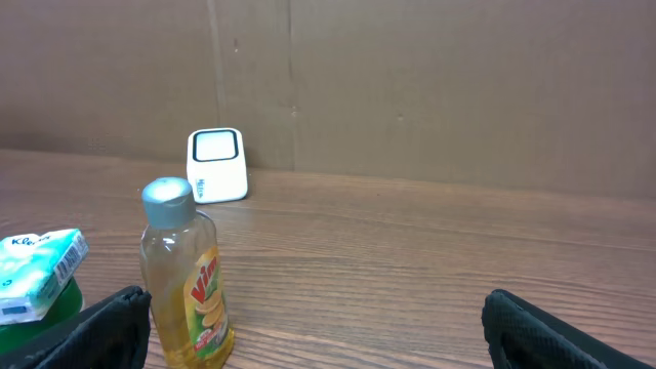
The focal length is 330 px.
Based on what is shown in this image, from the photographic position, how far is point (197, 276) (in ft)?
0.762

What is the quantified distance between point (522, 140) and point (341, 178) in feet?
1.036

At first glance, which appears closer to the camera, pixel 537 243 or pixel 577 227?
pixel 537 243

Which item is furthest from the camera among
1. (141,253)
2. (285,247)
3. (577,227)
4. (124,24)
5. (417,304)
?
(124,24)

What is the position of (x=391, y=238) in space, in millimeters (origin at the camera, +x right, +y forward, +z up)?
(89, 449, -75)

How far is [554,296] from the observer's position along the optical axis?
352 millimetres

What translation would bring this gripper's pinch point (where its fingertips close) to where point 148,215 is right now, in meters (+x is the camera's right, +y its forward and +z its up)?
(-0.117, 0.124, 0.013)

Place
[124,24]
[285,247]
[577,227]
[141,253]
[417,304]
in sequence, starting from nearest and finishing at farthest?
[141,253], [417,304], [285,247], [577,227], [124,24]

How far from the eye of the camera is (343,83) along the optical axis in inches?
22.61

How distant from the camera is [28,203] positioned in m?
0.528

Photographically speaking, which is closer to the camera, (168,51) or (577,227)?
(577,227)

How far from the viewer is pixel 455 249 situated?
42.6cm

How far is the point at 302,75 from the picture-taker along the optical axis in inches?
22.87

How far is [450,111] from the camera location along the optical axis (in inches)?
22.07

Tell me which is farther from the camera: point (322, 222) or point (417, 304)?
point (322, 222)

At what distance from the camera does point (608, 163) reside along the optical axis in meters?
0.548

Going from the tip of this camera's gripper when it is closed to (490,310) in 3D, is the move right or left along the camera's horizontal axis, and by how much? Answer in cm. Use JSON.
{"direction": "right", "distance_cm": 4.6}

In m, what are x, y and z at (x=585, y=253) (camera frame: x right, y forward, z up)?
(0.334, 0.421, -0.090)

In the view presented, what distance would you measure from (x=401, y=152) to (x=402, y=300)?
32.2cm

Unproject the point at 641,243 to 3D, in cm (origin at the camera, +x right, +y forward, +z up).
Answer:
(42.3, 44.1, -8.1)

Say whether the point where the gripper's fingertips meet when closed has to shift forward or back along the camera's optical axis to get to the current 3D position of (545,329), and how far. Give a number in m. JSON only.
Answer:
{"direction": "back", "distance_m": 0.024}

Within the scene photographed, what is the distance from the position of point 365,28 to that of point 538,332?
1.766 feet

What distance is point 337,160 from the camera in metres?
0.636

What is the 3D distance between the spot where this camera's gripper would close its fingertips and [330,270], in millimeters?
302

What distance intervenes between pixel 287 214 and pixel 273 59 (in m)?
0.275

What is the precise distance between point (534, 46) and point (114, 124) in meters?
0.796

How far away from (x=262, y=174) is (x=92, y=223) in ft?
0.919
